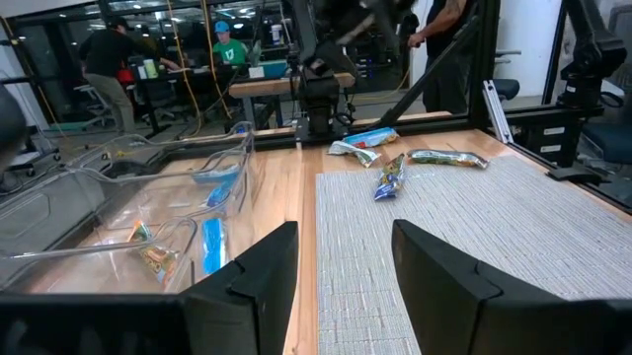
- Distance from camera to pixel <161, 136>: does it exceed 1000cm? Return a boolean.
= false
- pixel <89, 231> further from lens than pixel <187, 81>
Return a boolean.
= false
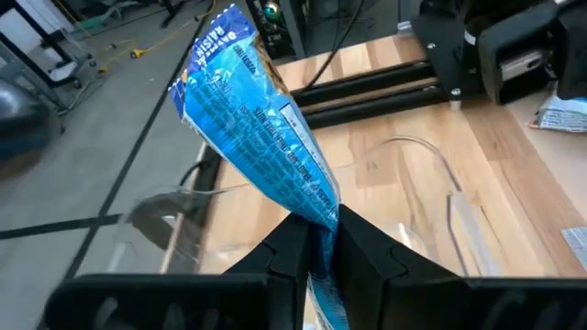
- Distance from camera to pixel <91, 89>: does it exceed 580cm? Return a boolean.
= false
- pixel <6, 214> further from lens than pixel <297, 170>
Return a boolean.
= true
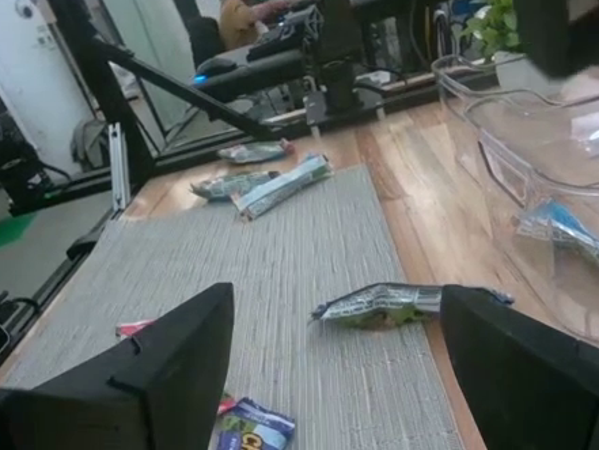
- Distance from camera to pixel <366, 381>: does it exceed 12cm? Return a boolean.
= true
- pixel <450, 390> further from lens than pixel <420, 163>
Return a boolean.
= false
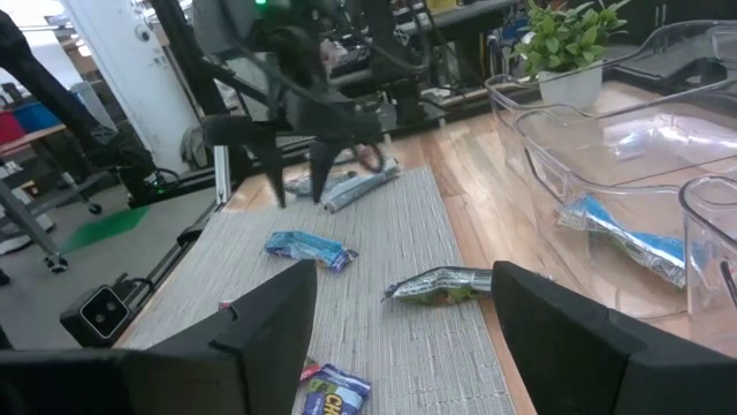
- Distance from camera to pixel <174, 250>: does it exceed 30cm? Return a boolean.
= true
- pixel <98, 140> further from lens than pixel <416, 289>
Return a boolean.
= true
